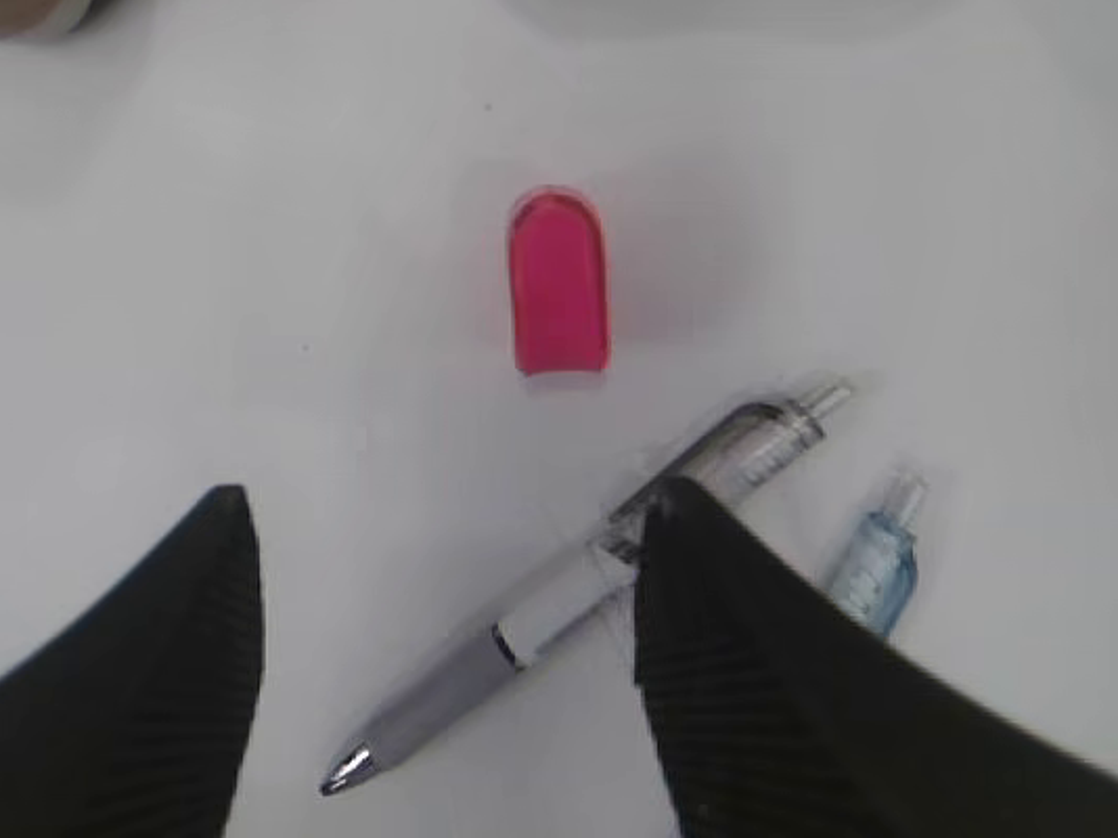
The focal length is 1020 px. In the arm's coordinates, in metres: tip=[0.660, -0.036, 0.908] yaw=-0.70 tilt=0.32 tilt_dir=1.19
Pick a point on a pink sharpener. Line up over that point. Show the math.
Pink sharpener: at (557, 252)
Going straight down, the gripper lands at: (485, 344)
Gap right in the picture ≈ 0.016 m
Gap up in the picture ≈ 0.024 m
Picture right, in the arm's axes = (cos(yaw), sin(yaw)) = (cos(-0.70), sin(-0.70)) = (0.765, -0.644)
Picture up, in the arm's axes = (-sin(yaw), cos(yaw)) = (0.644, 0.765)
Move = gap right * picture right + gap up * picture up = 0.016 * (0.765, -0.644) + 0.024 * (0.644, 0.765) = (0.028, 0.008) m
Target = tip + move = (0.660, -0.036) + (0.028, 0.008) = (0.688, -0.028) m
Distance to move = sqrt(0.028^2 + 0.008^2) = 0.029 m
Lined up before the move (within 0.02 m)? 0.029 >= 0.02, so no
